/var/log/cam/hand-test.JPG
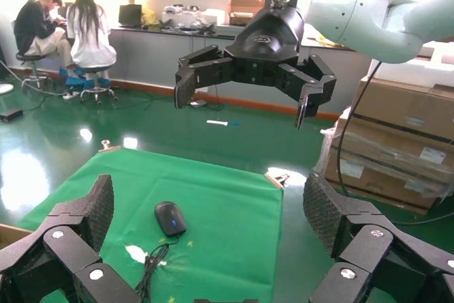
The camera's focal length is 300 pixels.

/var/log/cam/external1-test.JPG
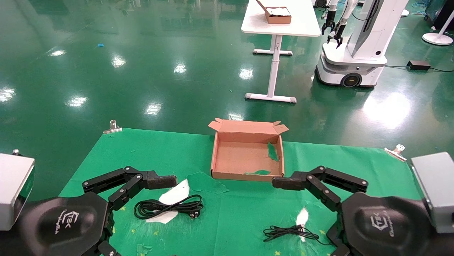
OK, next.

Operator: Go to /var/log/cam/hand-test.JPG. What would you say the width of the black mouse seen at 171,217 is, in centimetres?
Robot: About 6 centimeters across.
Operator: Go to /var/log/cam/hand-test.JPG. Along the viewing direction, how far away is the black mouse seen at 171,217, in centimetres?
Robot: I'd say 67 centimeters.
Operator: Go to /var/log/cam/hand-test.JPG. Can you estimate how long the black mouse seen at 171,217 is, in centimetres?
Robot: It measures roughly 8 centimeters.
